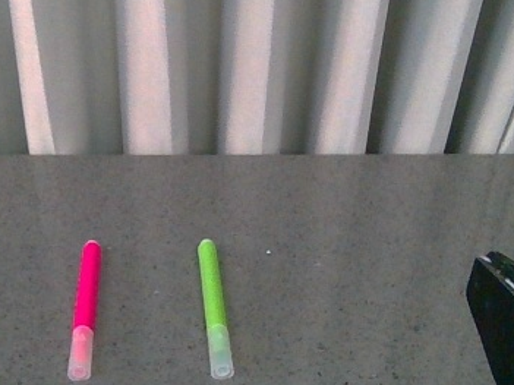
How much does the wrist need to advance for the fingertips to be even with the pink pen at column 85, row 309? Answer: Roughly 240 mm ahead of the tips.
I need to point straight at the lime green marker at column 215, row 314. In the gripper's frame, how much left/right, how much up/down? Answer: Go 24 mm right and 266 mm down.
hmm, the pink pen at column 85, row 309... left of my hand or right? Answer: left
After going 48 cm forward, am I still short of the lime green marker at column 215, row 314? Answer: no
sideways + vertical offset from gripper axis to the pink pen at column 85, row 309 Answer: Move 74 mm left and 264 mm down.
